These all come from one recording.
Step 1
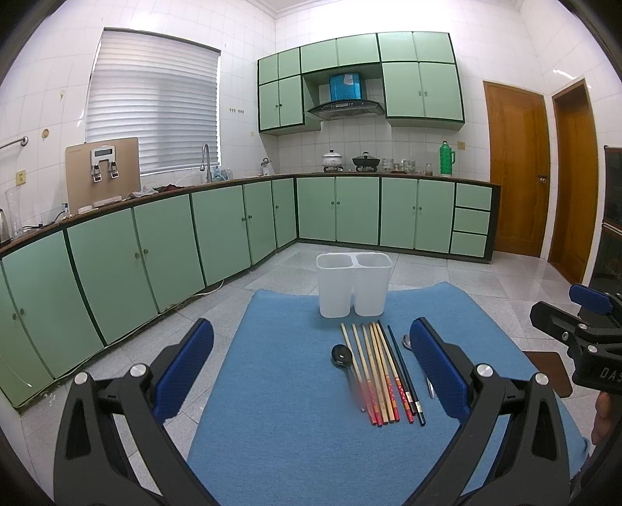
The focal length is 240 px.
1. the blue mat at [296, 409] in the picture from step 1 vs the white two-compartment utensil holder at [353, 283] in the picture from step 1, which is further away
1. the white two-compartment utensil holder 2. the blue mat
1
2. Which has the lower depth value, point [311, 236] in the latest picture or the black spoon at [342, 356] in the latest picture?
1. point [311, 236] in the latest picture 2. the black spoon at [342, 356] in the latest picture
2
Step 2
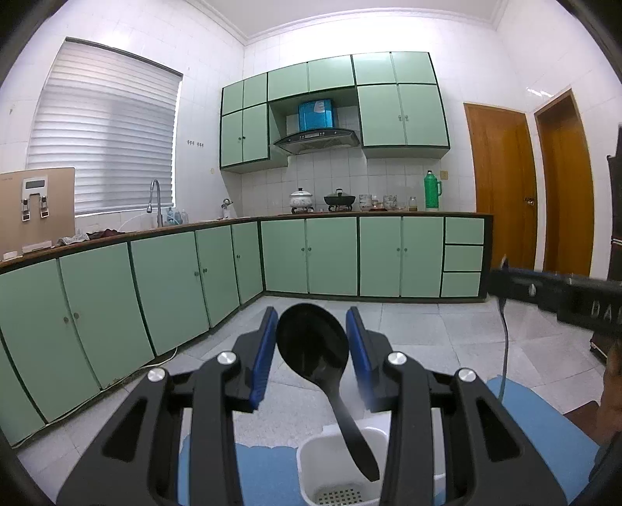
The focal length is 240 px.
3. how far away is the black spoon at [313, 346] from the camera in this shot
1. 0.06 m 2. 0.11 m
2
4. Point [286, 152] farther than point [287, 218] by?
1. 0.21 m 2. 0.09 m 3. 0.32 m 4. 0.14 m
3
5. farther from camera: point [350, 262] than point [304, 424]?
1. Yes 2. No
1
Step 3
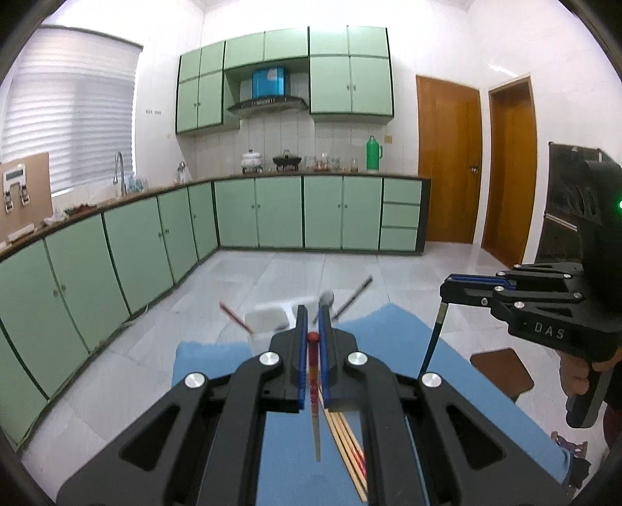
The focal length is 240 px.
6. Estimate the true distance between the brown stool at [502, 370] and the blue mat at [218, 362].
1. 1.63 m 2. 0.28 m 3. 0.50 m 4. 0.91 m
4
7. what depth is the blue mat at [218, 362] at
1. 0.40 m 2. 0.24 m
1
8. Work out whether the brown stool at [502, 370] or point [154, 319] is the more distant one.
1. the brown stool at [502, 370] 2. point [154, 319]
2
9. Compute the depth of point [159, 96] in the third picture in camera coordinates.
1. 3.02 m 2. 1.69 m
2
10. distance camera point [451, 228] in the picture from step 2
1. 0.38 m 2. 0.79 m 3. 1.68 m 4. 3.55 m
3
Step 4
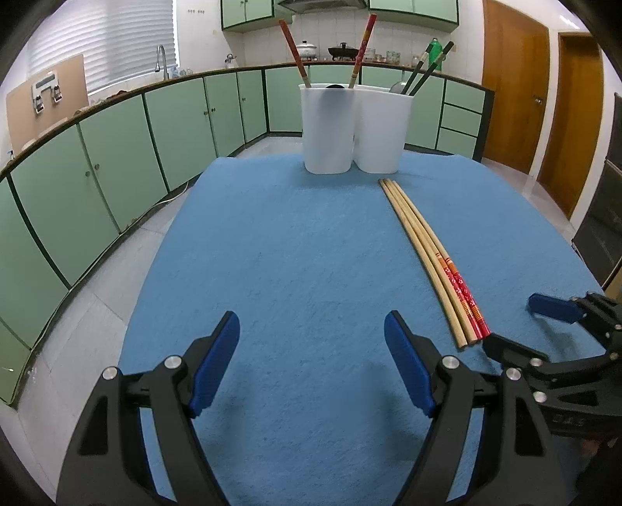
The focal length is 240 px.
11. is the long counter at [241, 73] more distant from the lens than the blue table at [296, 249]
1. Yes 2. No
1
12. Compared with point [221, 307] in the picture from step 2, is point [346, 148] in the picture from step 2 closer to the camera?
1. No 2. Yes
1
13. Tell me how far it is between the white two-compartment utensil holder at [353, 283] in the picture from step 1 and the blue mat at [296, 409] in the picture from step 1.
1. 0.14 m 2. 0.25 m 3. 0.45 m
2
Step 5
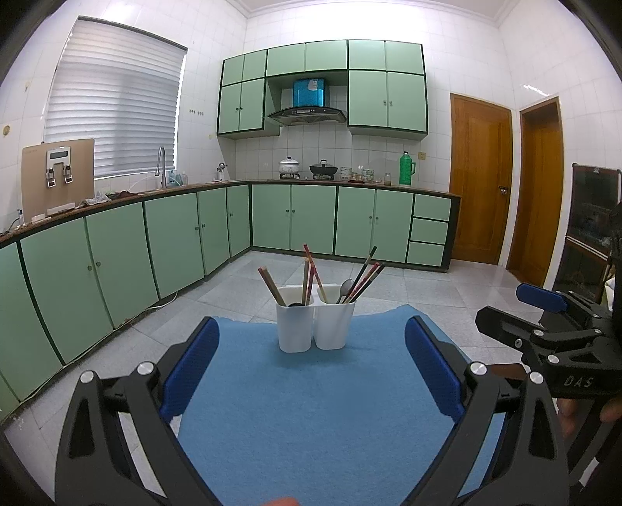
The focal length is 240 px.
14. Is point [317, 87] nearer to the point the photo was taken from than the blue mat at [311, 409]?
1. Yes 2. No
2
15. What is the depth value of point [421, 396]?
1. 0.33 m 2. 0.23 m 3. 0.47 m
1
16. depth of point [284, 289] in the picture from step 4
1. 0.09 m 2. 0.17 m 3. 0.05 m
2
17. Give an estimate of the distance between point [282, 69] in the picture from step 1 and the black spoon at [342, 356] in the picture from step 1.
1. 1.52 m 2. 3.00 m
2
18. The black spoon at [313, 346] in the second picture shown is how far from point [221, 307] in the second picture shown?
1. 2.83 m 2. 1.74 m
2
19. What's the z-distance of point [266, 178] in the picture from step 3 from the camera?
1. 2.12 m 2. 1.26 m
1
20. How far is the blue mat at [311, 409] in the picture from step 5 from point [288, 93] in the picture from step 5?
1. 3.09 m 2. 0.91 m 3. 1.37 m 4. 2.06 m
1
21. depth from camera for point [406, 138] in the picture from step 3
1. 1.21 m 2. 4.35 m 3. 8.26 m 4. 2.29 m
4
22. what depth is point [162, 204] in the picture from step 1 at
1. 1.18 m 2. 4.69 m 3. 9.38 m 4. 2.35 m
1
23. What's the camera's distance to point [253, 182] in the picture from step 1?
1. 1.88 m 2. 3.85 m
1
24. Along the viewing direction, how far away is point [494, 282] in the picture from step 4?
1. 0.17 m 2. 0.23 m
1
